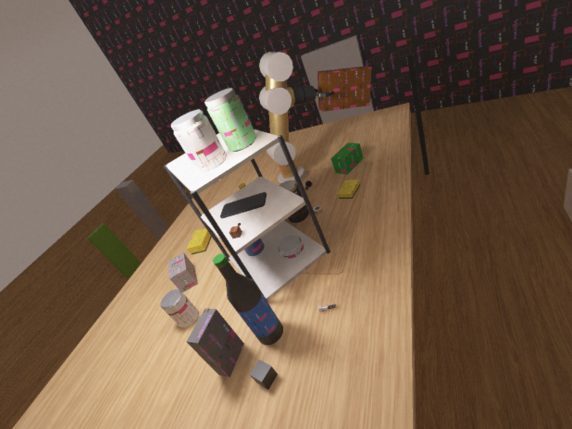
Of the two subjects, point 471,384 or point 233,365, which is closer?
point 233,365

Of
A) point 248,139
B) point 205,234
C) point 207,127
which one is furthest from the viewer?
point 205,234

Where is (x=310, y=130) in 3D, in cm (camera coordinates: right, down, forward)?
(14.5, -49.6, 190.3)

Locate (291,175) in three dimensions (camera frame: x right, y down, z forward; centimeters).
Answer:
(2.3, -17.9, 145.6)

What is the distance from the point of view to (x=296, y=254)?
1.061 meters

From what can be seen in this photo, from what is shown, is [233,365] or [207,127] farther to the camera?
[233,365]

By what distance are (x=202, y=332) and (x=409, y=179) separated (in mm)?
881

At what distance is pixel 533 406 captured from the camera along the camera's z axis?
48.40 inches

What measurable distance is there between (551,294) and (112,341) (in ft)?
6.244

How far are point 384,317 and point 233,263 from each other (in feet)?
1.886

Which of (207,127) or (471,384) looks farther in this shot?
(471,384)

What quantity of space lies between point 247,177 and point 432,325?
4.008 feet

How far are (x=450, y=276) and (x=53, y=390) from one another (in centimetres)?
184.3

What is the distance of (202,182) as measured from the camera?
30.26 inches

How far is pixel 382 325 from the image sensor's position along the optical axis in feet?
2.555

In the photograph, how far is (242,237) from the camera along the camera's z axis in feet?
2.958

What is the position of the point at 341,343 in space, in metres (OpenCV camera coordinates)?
(0.137, 0.315, 0.783)

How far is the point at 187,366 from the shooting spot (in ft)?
2.960

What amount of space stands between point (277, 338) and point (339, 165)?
785 mm

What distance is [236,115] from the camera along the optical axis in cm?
78.8

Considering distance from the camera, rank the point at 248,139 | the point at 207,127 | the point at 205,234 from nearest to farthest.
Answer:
the point at 207,127 → the point at 248,139 → the point at 205,234

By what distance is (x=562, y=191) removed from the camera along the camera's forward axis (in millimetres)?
1957

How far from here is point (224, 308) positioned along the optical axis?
3.367ft
